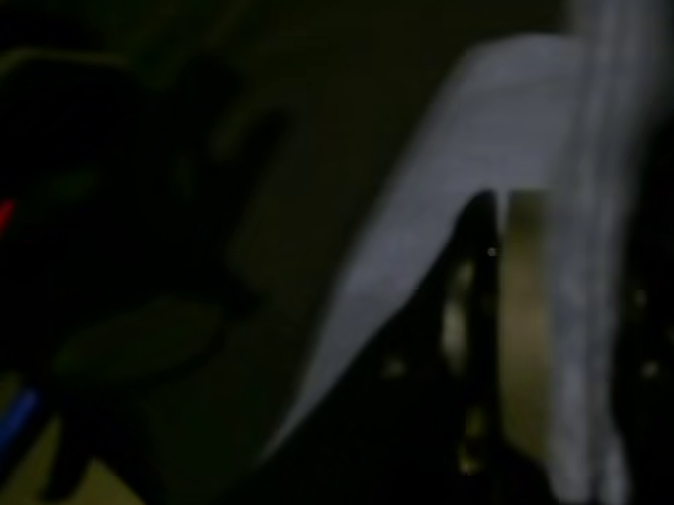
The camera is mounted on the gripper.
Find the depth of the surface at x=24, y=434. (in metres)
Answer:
The depth is 0.384 metres.
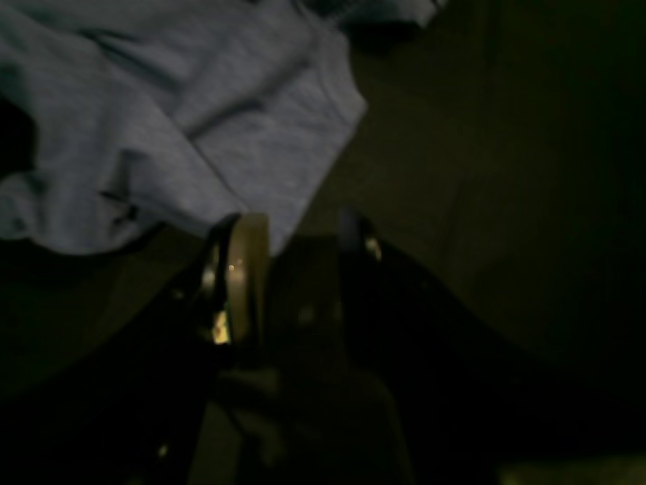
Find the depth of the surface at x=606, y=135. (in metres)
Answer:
The depth is 0.383 metres.
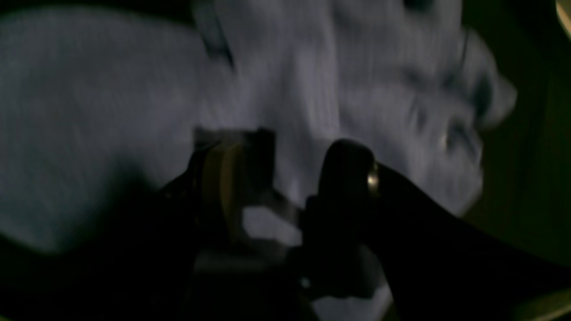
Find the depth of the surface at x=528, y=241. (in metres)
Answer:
The depth is 0.213 metres.
